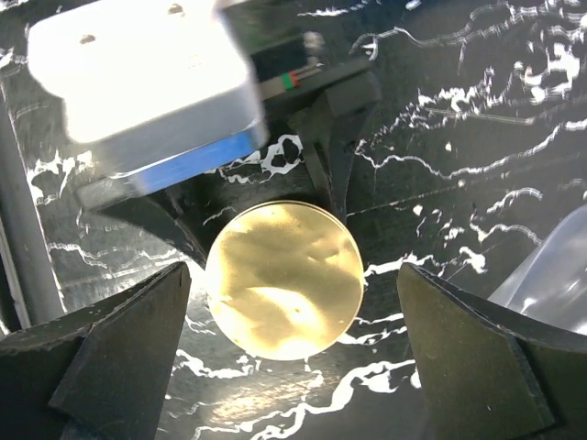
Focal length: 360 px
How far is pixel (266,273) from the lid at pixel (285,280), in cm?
1.0 cm.
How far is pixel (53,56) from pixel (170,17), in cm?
2.7 cm.
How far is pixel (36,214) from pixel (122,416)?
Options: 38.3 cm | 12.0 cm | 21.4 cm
21.4 cm
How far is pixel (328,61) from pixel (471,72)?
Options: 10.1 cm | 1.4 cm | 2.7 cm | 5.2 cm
10.1 cm
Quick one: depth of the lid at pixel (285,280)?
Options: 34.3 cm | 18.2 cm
18.2 cm
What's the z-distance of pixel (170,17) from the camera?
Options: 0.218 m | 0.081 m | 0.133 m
0.081 m
